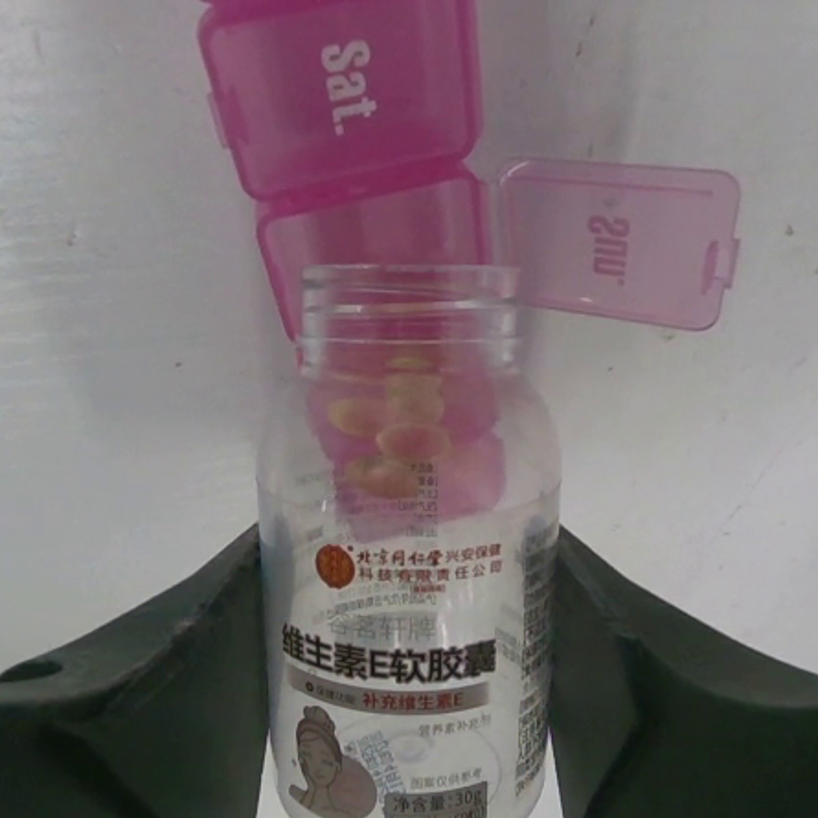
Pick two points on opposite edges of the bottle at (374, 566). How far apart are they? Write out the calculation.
True size: about 4.6 cm
Endpoints: (263, 566), (552, 566)
Size in the image = 552 - 263 = 289 px
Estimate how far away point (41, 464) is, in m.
0.163
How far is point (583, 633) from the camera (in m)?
0.101
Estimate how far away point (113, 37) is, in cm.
11.3
